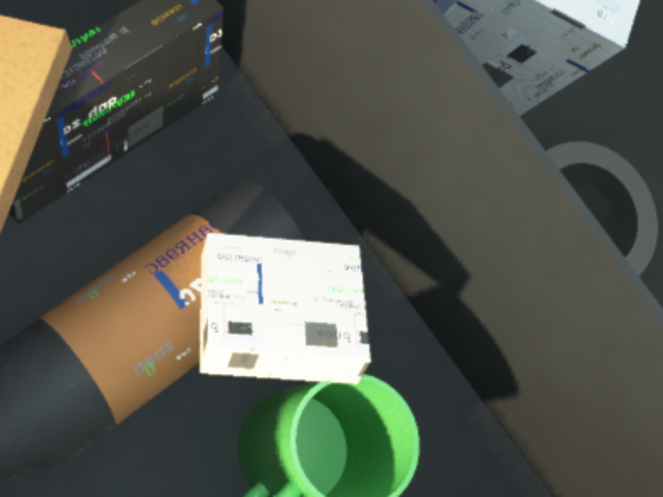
[INFO] point-to-point distance the box seen at (282, 309)–the mug seen at (334, 450) (centimetres): 15.5
[INFO] depth of the mug seen at (334, 450) (centimetres): 70.8
[INFO] range to the box seen at (282, 309) (centimetres): 59.0
